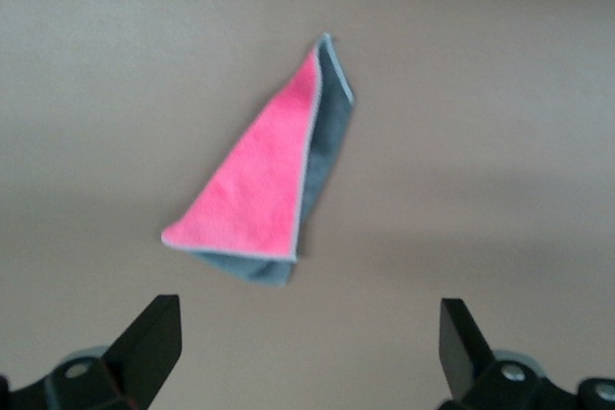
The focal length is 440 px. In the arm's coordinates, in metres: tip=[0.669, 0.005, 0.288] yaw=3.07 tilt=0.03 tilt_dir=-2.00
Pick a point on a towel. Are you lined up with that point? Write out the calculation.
Towel: pixel (247, 214)
Where the gripper would land: (327, 180)
Error right in the picture ≈ -0.079 m
Error up in the picture ≈ -0.030 m
Picture right, in the arm's axes = (cos(yaw), sin(yaw)) = (cos(3.07), sin(3.07)) = (-0.997, 0.072)
Picture up, in the arm's axes = (-sin(yaw), cos(yaw)) = (-0.072, -0.997)
Move = error right · picture right + error up · picture up = -0.079 · (-0.997, 0.072) + (-0.030) · (-0.072, -0.997) = (0.081, 0.024) m
New position = tip + move = (0.669, 0.005) + (0.081, 0.024) = (0.750, 0.029) m
Distance to move = √(0.081² + 0.024²) = 0.084 m
Lined up (within 0.02 m)? 0.084 ≥ 0.02, so no
